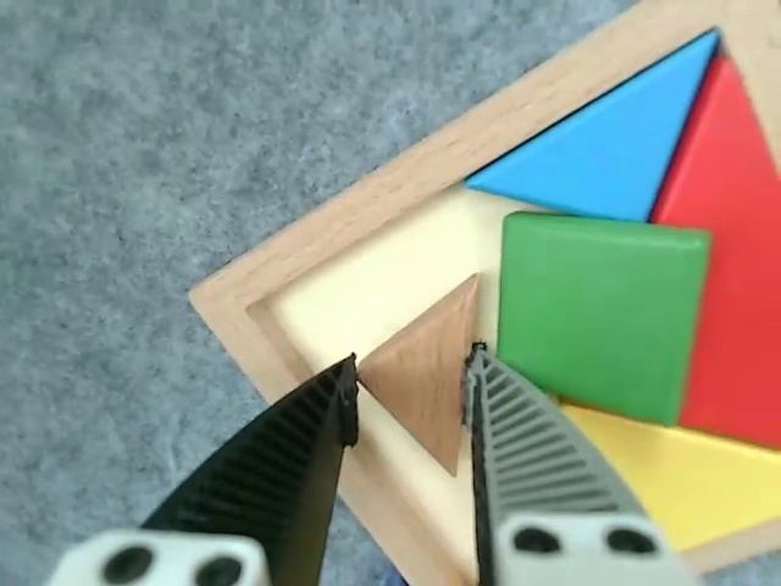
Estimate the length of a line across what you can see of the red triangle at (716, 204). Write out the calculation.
Physical size ≈ 7.6 cm
Opposite edges: (716, 57), (716, 432)
Size in pixels = 432 − 57 = 375 px
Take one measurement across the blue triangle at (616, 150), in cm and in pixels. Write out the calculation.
Physical size ≈ 2.3 cm
Opposite edges: (588, 103), (651, 207)
Size in pixels = √((651 − 588)² + (207 − 103)²) = 122 px
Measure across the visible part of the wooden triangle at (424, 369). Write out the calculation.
Physical size ≈ 2.2 cm
Opposite edges: (361, 361), (461, 374)
Size in pixels = √((461 − 361)² + (374 − 361)²) = 101 px
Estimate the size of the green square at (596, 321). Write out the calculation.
Physical size ≈ 3.8 cm
Opposite edges: (587, 404), (608, 219)
Size in pixels = √((608 − 587)² + (404 − 219)²) = 186 px
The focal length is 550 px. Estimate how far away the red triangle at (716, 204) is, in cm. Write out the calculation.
Depth = focal length × physical size / size in pixels = 550 × 7.6 / 375 = 11.1 cm
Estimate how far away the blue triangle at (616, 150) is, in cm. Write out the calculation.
Depth = focal length × physical size / size in pixels = 550 × 2.3 / 122 = 10.4 cm
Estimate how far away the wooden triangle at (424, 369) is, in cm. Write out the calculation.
Depth = focal length × physical size / size in pixels = 550 × 2.2 / 101 = 12.0 cm
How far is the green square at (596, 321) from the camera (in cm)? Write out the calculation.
Depth = focal length × physical size / size in pixels = 550 × 3.8 / 186 = 11.2 cm
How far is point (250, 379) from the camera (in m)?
0.13
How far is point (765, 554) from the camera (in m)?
0.14
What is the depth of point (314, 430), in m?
0.10
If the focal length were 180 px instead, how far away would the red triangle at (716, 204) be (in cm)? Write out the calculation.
Depth = focal length × physical size / size in pixels = 180 × 7.6 / 375 = 3.6 cm
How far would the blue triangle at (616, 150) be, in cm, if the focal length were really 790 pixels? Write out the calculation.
Depth = focal length × physical size / size in pixels = 790 × 2.3 / 122 = 14.9 cm
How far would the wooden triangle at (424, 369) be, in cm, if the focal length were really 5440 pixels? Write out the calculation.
Depth = focal length × physical size / size in pixels = 5440 × 2.2 / 101 = 118.5 cm
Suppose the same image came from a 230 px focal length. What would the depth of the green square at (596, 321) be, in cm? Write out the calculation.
Depth = focal length × physical size / size in pixels = 230 × 3.8 / 186 = 4.7 cm
